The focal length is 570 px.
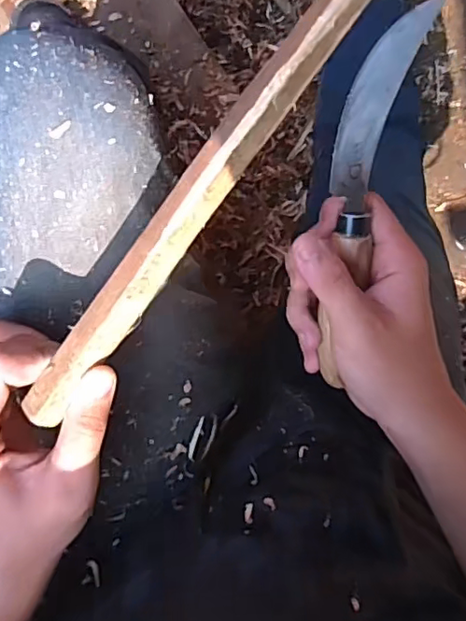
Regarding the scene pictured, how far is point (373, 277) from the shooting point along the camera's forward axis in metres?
0.31

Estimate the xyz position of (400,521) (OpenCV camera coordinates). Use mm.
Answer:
(108, 132, 407)

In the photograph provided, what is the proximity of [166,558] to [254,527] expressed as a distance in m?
0.05

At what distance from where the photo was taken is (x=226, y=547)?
1.129 feet

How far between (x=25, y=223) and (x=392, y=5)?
709 millimetres

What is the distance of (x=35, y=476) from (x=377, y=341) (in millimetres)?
170

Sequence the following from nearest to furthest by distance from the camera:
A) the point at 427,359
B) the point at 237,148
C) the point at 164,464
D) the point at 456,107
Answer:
the point at 237,148 → the point at 427,359 → the point at 164,464 → the point at 456,107

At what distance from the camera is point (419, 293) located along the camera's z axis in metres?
0.30

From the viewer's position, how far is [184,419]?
387 mm

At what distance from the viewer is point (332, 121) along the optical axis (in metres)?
0.67

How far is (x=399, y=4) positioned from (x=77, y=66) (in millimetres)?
682

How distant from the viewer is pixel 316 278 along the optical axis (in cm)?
28.3

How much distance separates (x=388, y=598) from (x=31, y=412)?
223 millimetres

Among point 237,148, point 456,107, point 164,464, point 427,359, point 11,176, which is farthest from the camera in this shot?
point 456,107

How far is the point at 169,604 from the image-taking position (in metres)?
0.31

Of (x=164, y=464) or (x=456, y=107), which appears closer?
(x=164, y=464)

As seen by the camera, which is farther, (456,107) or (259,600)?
(456,107)

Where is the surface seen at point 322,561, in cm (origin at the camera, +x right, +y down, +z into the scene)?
(4.9, 13.5, 35.1)

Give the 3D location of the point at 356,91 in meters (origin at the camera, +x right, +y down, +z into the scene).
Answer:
(0.061, -0.110, 0.270)

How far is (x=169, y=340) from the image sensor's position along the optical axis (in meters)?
0.36

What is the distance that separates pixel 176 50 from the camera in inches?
28.05

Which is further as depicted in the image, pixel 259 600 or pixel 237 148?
pixel 259 600

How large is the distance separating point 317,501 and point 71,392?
195 mm
